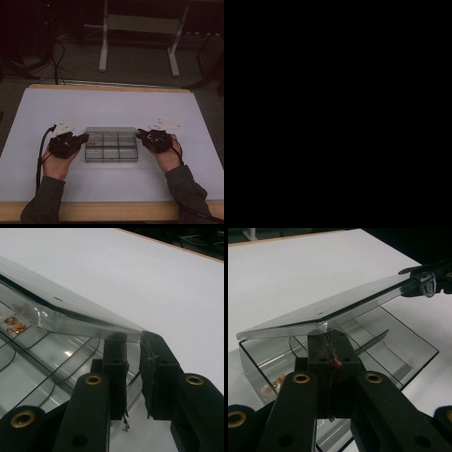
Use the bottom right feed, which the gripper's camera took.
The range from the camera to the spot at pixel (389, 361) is 28cm.
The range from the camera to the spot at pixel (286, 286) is 32cm.
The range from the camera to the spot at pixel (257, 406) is 18cm.
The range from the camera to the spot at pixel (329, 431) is 19cm.
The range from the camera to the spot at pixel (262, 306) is 27cm.
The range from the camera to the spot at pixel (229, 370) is 20cm.
